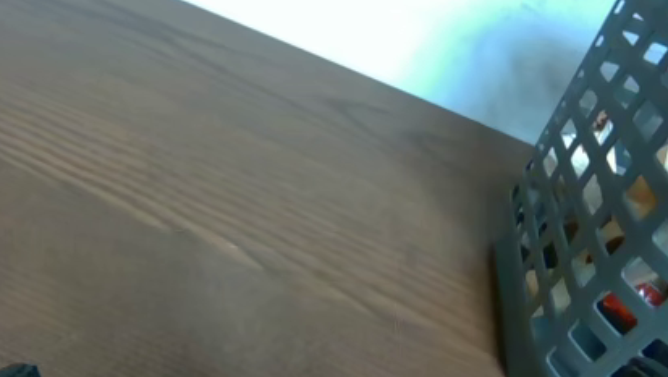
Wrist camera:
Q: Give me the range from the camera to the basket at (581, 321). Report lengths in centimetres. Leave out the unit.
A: 27.3
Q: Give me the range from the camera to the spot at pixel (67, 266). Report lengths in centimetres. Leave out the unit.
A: 27.2
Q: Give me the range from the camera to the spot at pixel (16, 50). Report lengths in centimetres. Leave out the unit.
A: 40.6
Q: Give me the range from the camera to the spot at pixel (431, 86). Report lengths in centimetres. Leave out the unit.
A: 61.4
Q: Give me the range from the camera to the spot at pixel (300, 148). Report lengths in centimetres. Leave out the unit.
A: 44.5
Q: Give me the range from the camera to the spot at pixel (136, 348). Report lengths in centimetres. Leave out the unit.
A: 25.1
